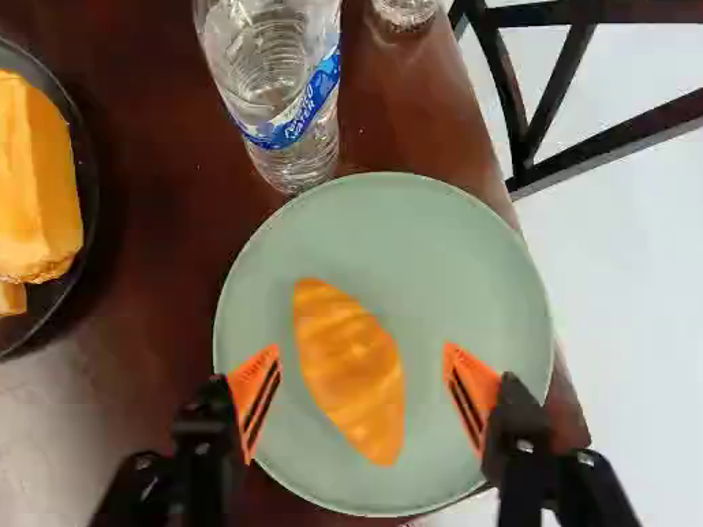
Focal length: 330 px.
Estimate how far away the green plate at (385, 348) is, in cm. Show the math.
Real size ≈ 25.7 cm
Edges: (325, 184), (444, 506)
Apparent size = √((444 − 325)² + (506 − 184)²) = 343 px
Depth = focal length × real size / apparent size = 330 × 25.7 / 343 = 24.7 cm
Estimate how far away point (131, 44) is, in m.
0.247
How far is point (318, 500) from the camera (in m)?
0.237
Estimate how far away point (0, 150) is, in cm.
18.9
